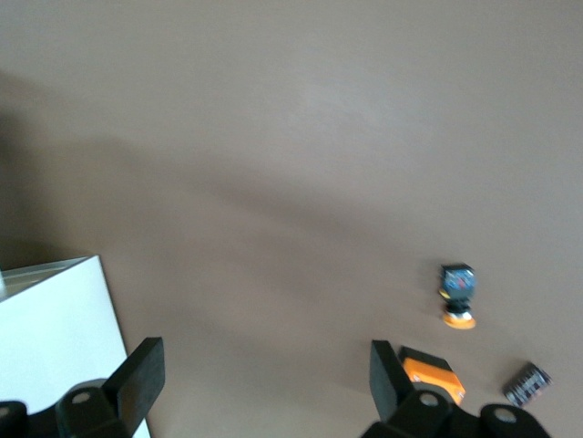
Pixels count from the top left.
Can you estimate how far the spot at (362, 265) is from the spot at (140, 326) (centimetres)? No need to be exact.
34
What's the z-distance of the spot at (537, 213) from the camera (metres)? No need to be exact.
0.46
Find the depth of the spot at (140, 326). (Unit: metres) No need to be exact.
0.53
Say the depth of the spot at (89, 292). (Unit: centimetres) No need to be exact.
47
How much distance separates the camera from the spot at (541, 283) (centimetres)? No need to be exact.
48
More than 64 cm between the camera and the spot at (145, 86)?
no
